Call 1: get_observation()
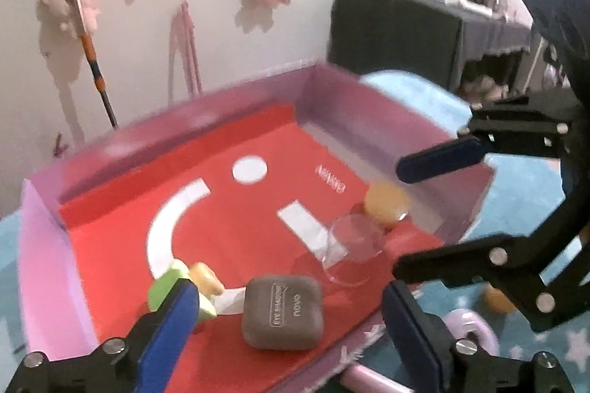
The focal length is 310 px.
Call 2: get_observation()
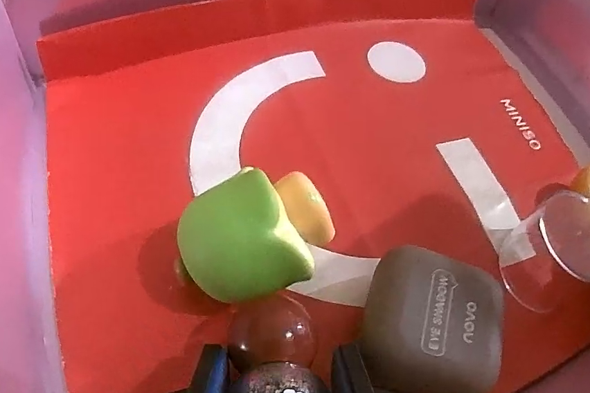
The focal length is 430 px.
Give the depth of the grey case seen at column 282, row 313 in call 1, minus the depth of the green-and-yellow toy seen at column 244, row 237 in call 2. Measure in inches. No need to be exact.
2

